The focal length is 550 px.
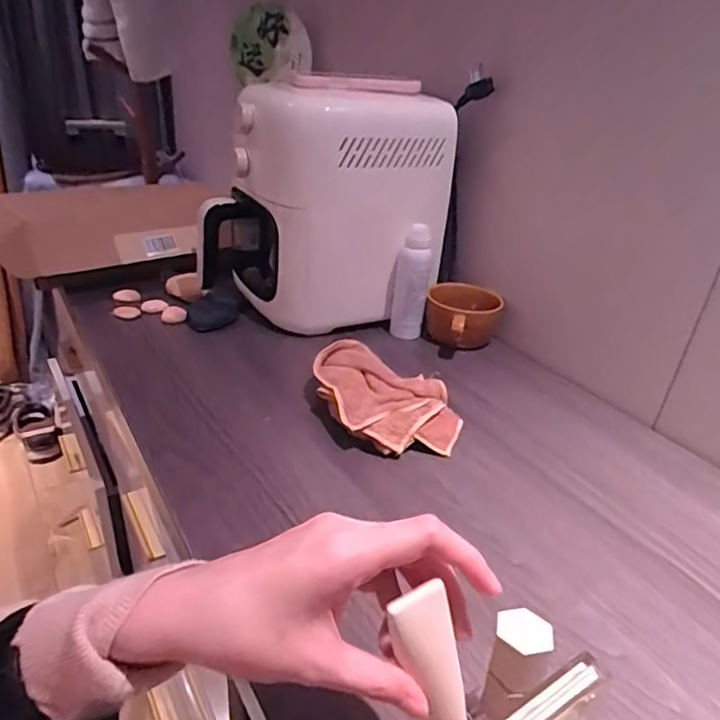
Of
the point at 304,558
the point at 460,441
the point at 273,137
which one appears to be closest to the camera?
the point at 304,558

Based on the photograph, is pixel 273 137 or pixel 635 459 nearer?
pixel 635 459

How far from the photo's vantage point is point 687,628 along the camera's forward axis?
0.394m

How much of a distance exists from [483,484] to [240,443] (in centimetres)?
23.6

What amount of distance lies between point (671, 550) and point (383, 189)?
1.591 feet

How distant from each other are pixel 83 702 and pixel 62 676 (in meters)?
0.019

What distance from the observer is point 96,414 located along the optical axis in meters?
1.023

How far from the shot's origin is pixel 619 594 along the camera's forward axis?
416 millimetres

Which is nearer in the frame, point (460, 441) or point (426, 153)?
point (460, 441)

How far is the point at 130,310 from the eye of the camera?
0.749 m

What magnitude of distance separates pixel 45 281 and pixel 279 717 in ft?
2.292

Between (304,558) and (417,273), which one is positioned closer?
(304,558)

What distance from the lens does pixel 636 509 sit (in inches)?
19.85

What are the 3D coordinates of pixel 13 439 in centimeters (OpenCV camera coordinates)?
(-95.4, 22.0, 150.6)

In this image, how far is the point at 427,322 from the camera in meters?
0.740

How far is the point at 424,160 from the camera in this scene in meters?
0.678

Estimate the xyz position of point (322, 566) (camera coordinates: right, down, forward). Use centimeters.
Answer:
(-1.6, 8.9, 23.5)

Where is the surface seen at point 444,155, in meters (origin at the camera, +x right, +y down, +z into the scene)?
(0.107, -0.259, 0.692)

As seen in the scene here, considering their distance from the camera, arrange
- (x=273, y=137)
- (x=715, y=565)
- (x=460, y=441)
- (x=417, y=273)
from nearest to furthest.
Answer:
(x=715, y=565)
(x=460, y=441)
(x=273, y=137)
(x=417, y=273)

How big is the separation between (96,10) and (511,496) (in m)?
1.046

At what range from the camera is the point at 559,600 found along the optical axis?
0.407 m

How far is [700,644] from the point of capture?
0.384 m

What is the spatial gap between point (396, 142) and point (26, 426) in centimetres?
136.3
